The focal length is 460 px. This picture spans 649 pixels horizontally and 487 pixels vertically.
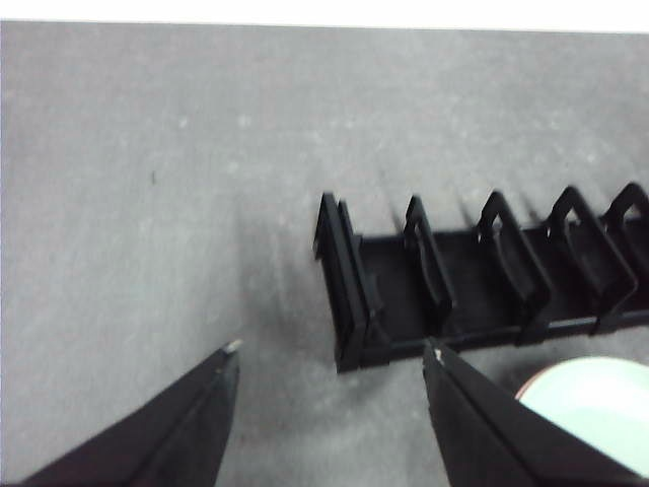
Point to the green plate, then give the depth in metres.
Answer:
[588, 405], 0.361 metres

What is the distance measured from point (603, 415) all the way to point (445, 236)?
19.1cm

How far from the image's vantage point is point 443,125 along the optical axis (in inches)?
22.29

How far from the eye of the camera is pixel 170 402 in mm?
90

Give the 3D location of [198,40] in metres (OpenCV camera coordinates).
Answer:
(-0.176, -0.268, 0.608)

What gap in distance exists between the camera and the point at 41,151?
1.509 ft

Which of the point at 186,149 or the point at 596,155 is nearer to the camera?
the point at 186,149

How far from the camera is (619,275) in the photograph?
371 millimetres

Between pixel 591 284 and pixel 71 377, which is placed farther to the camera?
pixel 591 284

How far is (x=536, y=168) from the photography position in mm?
538

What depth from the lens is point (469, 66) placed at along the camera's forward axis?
2.134 ft

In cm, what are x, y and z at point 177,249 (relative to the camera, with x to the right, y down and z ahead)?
(-13.8, 0.4, 41.1)

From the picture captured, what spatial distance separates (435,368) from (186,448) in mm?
56

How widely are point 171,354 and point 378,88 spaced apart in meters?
0.415

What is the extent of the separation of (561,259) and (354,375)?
0.763 ft

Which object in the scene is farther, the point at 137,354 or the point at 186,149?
the point at 186,149

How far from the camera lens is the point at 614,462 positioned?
0.070 metres

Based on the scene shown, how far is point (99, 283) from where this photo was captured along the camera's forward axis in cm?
38.2
